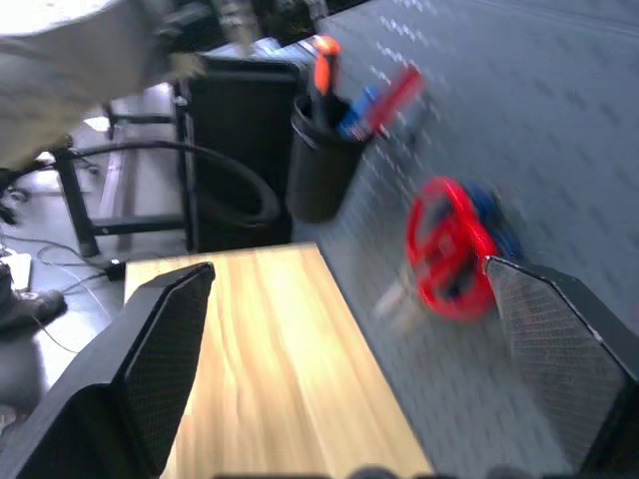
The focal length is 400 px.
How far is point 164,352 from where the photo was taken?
2.93 inches

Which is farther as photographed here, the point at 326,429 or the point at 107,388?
the point at 326,429

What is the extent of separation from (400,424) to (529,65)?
0.355 m

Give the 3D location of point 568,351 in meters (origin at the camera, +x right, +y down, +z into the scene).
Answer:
(0.048, 0.021, 0.073)

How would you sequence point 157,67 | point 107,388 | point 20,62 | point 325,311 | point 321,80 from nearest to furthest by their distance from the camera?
point 107,388, point 20,62, point 157,67, point 321,80, point 325,311

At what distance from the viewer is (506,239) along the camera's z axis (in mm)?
260

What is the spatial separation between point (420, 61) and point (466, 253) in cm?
19.1

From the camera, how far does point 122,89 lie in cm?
19.3

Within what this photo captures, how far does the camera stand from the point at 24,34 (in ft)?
0.518

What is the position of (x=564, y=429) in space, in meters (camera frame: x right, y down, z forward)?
(0.048, 0.036, 0.074)

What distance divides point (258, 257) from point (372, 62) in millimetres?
326

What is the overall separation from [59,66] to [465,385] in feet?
1.134

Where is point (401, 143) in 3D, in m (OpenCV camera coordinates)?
(0.085, -0.095, 0.384)

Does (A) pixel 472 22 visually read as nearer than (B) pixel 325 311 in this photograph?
Yes

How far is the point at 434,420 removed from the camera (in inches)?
14.66

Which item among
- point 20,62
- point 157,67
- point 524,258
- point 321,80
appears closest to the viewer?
point 20,62

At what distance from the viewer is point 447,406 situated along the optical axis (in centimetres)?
35.1

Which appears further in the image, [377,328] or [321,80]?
[377,328]

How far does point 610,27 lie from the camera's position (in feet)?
0.643

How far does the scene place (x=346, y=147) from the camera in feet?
1.155

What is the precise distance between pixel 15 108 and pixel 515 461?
1.221 feet

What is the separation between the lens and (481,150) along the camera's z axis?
28.6 cm

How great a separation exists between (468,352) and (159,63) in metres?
0.296
